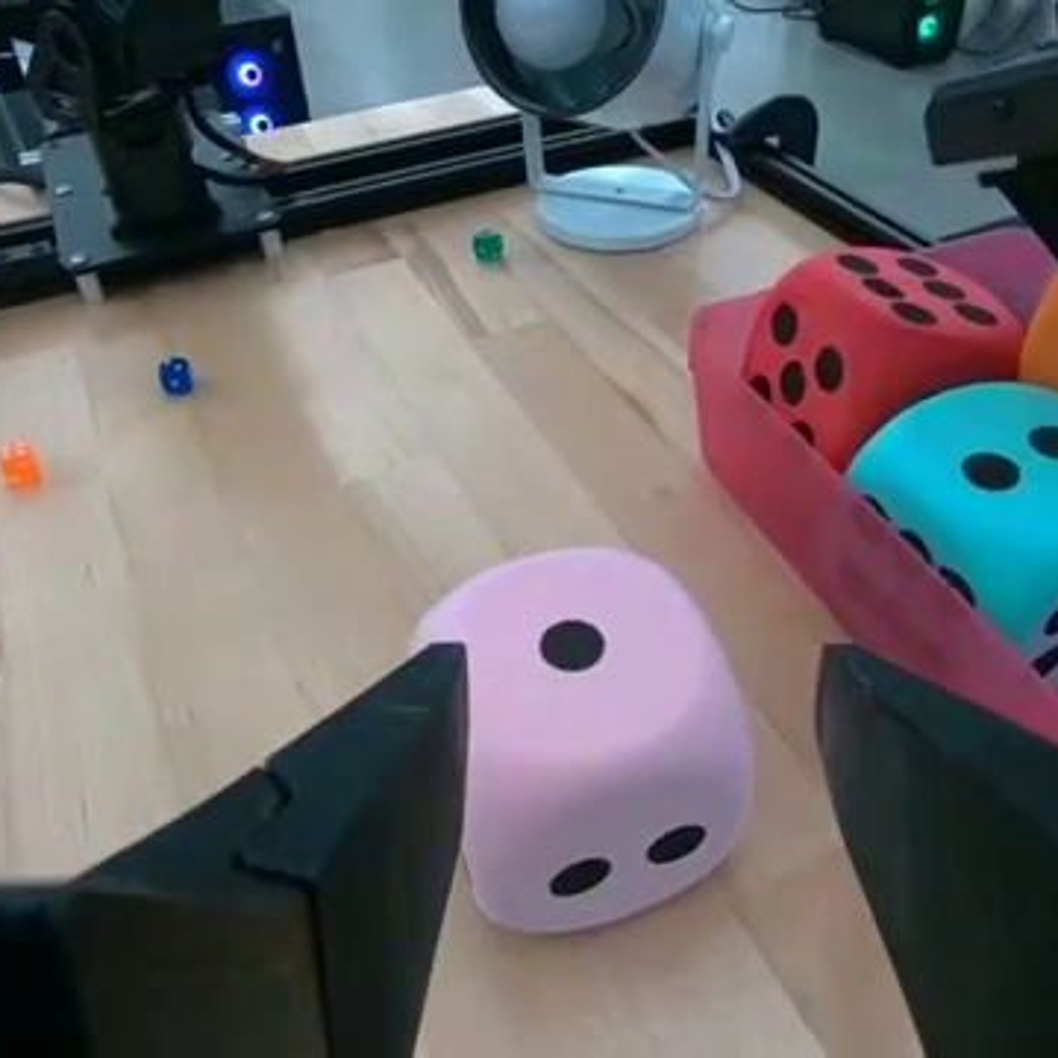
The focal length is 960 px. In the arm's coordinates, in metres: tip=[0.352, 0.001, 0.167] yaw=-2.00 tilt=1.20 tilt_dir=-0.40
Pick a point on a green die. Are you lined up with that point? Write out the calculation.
Green die: at (1015, 515)
Spot straight below the gripper: below the image
Gap right in the image ~ 0.104 m
Gap up in the image ~ 0.122 m
Image right, in the arm's axes = (cos(yaw), sin(yaw)) = (cos(-2.00), sin(-2.00)) = (-0.416, -0.909)
Image up, in the arm's axes = (-sin(yaw), cos(yaw)) = (0.909, -0.416)
Move = gap right * image right + gap up * image up = 0.104 * (-0.416, -0.909) + 0.122 * (0.909, -0.416) = (0.068, -0.145) m
Goal = tip + move = (0.352, 0.001) + (0.068, -0.145) = (0.420, -0.144) m
Distance to move = sqrt(0.068**2 + (-0.145)**2) = 0.160 m
Lined up (within 0.02 m)? 0.160 >= 0.02, so no
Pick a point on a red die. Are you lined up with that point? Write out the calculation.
Red die: at (880, 333)
Spot straight below the gripper: below the image
Gap right in the image ~ 0.083 m
Gap up in the image ~ 0.196 m
Image right, in the arm's axes = (cos(yaw), sin(yaw)) = (cos(-2.00), sin(-2.00)) = (-0.416, -0.909)
Image up, in the arm's axes = (-sin(yaw), cos(yaw)) = (0.909, -0.416)
Move = gap right * image right + gap up * image up = 0.083 * (-0.416, -0.909) + 0.196 * (0.909, -0.416) = (0.144, -0.157) m
Goal = tip + move = (0.352, 0.001) + (0.144, -0.157) = (0.496, -0.156) m
Distance to move = sqrt(0.144**2 + (-0.157)**2) = 0.213 m
Lined up (within 0.02 m)? 0.213 >= 0.02, so no
